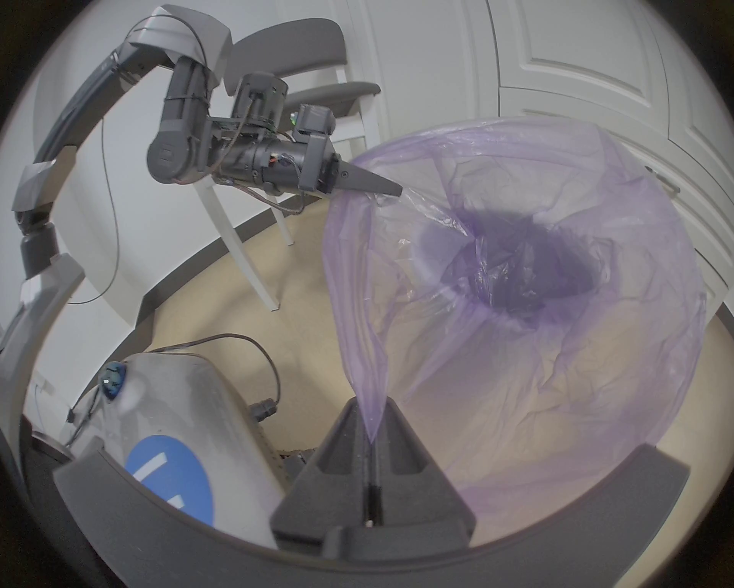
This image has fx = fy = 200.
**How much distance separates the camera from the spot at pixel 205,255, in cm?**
The camera is 77.9 cm from the spot at pixel 205,255.

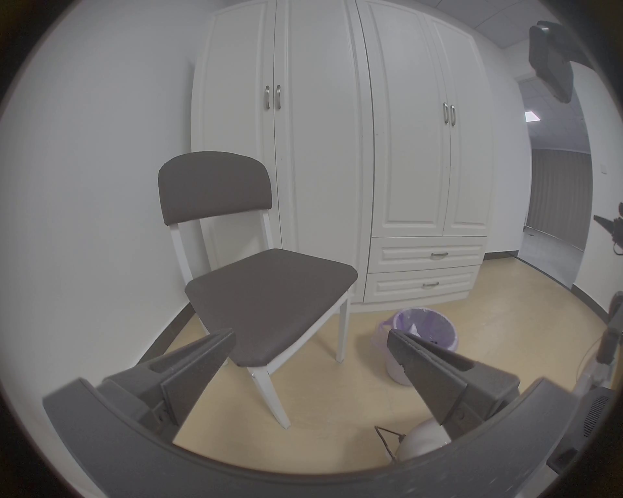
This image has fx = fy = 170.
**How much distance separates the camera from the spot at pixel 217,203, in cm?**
The camera is 46.3 cm from the spot at pixel 217,203.

